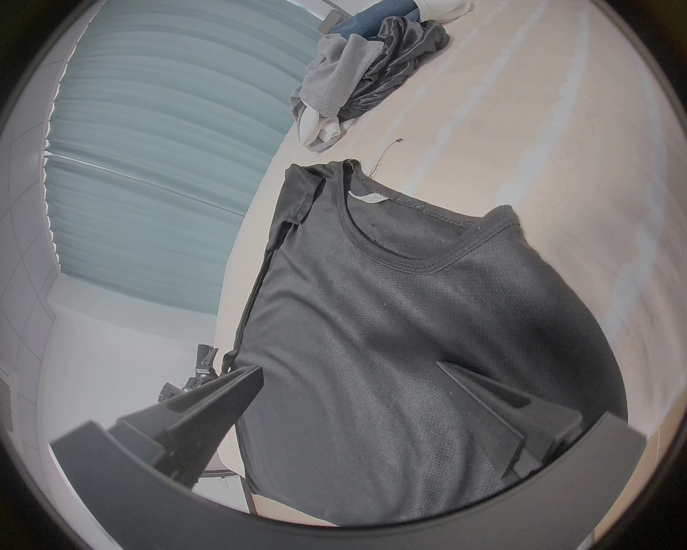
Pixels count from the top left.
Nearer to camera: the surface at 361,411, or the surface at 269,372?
The surface at 361,411.
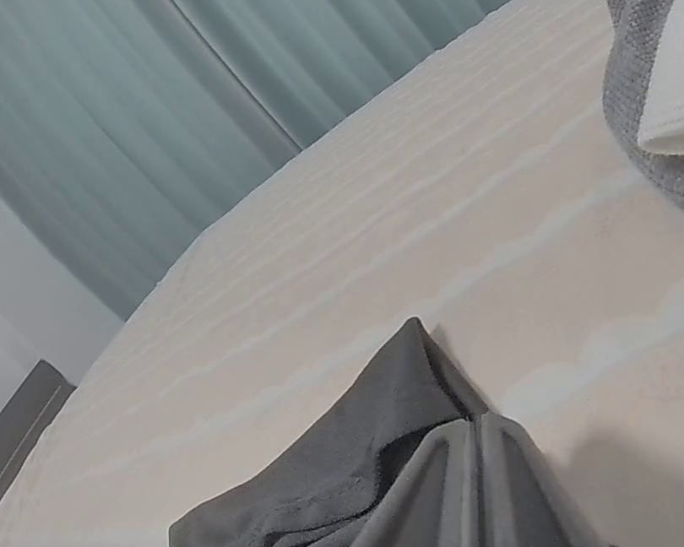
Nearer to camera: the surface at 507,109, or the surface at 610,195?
The surface at 610,195.
